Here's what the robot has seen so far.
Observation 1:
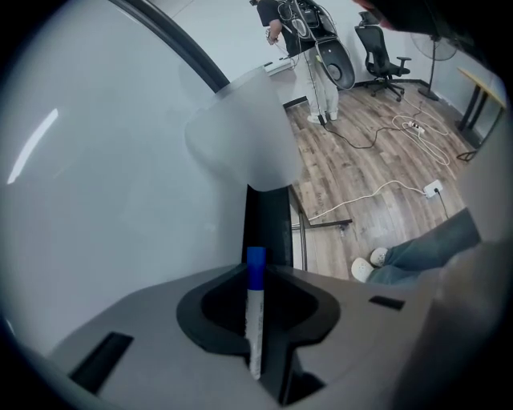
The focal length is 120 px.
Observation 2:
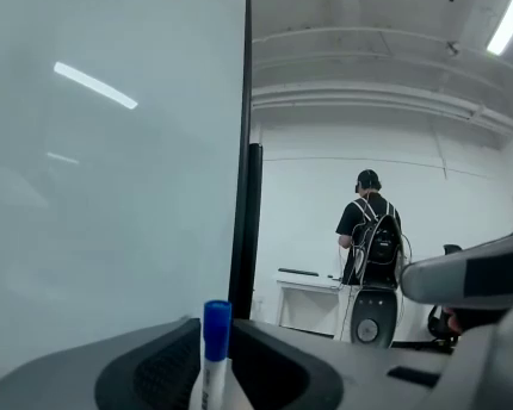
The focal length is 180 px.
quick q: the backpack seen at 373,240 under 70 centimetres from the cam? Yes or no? no
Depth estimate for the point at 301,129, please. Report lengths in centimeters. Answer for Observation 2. 257.3 centimetres
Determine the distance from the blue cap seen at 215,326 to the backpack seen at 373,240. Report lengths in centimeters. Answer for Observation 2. 119.7 centimetres
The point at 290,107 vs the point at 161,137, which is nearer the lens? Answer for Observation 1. the point at 161,137
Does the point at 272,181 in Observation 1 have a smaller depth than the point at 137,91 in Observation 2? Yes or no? no
